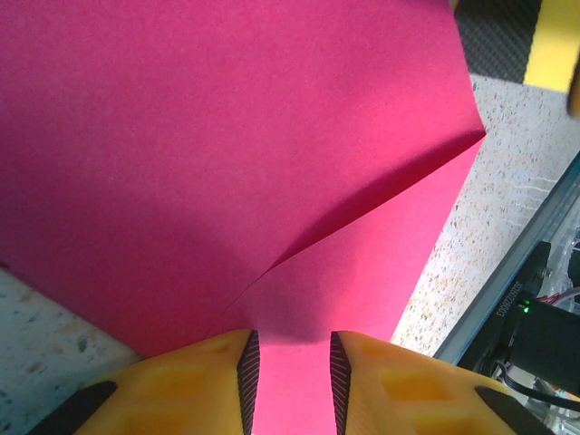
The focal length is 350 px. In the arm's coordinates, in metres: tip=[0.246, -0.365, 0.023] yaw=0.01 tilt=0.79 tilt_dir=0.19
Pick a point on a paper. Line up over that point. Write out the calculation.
Paper: at (222, 165)
Spot straight below the gripper: (276, 334)
Error right in the picture ≈ -0.012 m
Error up in the picture ≈ 0.048 m
Picture right, in the arm's axes = (cos(yaw), sin(yaw)) = (cos(0.01), sin(0.01)) = (1.000, 0.010)
Picture up, in the arm's axes = (-sin(yaw), cos(yaw)) = (-0.010, 1.000)
Move = error right · picture right + error up · picture up = -0.012 · (1.000, 0.010) + 0.048 · (-0.010, 1.000) = (-0.012, 0.048) m
Target = tip + move = (0.246, -0.365) + (-0.012, 0.048) = (0.234, -0.317) m
Distance to move = √((-0.012)² + 0.048²) = 0.049 m
Lined up to begin with (within 0.02 m)? 0.049 ≥ 0.02, so no
